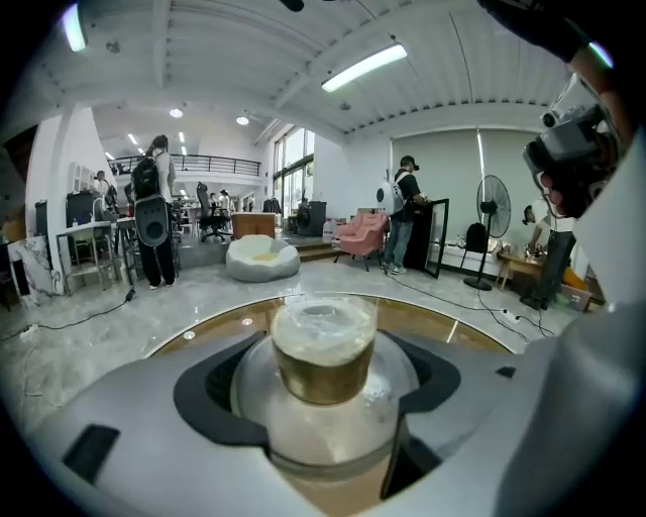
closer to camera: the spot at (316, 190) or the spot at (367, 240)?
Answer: the spot at (367, 240)
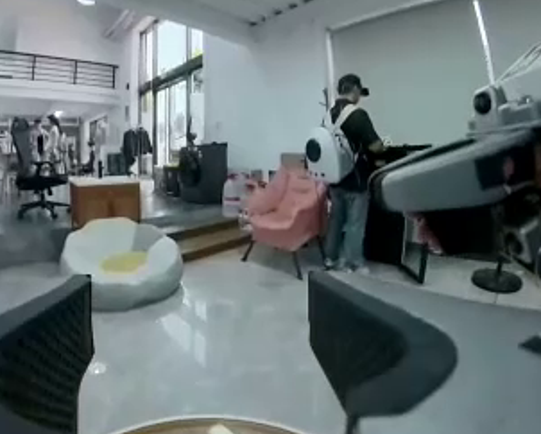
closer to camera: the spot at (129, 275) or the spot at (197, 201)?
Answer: the spot at (129, 275)
